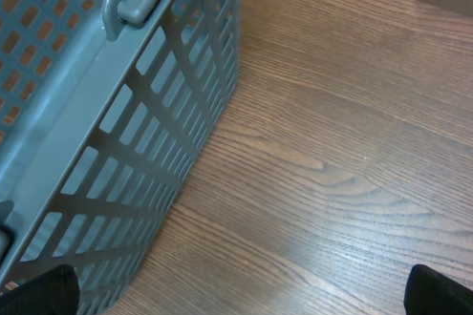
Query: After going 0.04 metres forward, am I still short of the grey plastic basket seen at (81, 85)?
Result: Yes
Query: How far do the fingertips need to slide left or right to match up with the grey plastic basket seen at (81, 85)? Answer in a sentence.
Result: The horizontal offset in the image from the tool tip to the grey plastic basket seen at (81, 85) is 6.5 centimetres to the left.
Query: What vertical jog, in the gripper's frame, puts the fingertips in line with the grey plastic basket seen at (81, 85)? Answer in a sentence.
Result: In the tool frame, the vertical correction needed to align with the grey plastic basket seen at (81, 85) is 4.8 centimetres up.
